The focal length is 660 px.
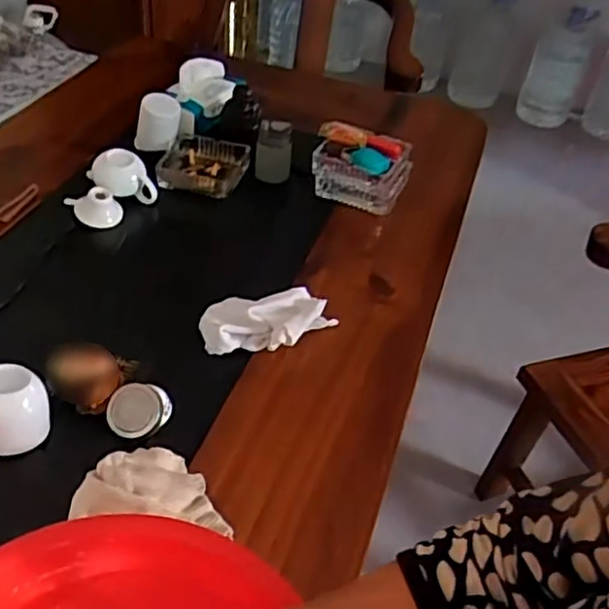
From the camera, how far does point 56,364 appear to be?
0.704 meters

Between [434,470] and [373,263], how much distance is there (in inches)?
29.41

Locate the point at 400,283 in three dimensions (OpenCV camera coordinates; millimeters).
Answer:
(127, -28, 889)

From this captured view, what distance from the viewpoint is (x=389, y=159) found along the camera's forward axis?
3.194 ft

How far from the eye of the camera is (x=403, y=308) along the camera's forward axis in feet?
2.808

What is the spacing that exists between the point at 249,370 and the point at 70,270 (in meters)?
0.343

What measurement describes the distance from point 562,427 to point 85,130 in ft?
3.166

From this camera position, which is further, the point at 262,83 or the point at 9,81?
the point at 9,81

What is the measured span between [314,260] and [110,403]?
0.354 m

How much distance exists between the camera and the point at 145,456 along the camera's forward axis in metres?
0.618

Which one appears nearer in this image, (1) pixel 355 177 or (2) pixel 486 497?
(1) pixel 355 177

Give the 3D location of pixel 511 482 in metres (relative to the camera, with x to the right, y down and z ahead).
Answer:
(0.444, 0.383, 1.418)

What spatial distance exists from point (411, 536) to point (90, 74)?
115.8cm

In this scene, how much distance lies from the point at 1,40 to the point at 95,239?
0.896 meters

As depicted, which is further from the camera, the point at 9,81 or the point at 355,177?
the point at 9,81

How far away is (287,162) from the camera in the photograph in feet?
3.409

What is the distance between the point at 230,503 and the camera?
604mm

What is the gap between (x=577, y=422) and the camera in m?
1.186

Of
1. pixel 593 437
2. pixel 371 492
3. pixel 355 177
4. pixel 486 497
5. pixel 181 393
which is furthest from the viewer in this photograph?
pixel 486 497

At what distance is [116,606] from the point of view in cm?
48.9

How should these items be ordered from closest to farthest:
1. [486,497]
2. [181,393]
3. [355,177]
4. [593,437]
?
[181,393], [355,177], [593,437], [486,497]

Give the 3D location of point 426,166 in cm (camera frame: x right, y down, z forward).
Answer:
(22.4, -25.3, 124.8)

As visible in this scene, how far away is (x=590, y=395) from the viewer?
123.3 cm
